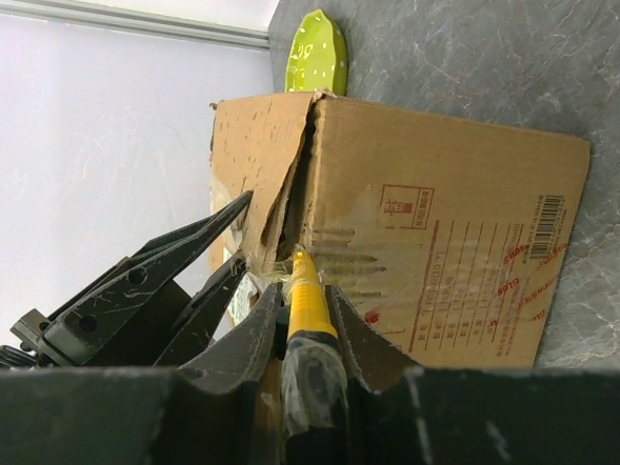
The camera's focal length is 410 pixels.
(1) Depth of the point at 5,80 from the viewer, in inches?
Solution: 29 in
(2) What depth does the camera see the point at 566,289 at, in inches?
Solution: 11 in
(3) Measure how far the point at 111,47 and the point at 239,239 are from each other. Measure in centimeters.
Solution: 76 cm
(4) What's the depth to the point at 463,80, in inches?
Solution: 14 in
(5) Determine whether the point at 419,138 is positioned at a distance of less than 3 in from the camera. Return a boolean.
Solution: false
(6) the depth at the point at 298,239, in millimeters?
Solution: 199 mm
